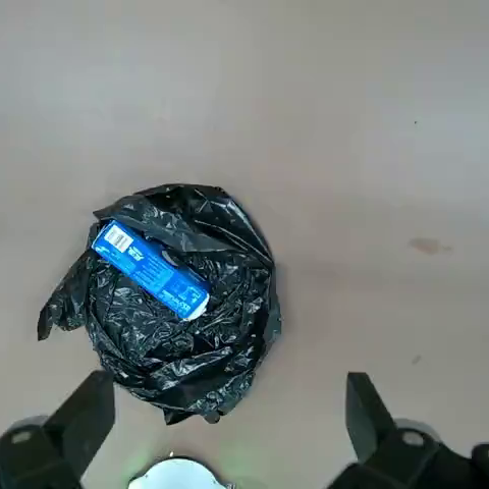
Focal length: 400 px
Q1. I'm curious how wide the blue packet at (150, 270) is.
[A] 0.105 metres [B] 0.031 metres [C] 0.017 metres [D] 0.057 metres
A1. [D] 0.057 metres

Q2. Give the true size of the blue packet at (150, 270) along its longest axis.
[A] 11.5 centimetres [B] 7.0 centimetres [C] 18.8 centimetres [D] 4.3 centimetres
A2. [C] 18.8 centimetres

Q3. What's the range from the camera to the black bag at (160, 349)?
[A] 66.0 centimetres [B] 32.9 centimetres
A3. [A] 66.0 centimetres

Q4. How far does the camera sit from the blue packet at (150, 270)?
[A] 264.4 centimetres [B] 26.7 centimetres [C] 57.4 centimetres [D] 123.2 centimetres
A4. [C] 57.4 centimetres

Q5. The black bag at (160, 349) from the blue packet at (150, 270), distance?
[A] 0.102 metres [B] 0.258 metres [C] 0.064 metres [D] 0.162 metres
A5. [D] 0.162 metres

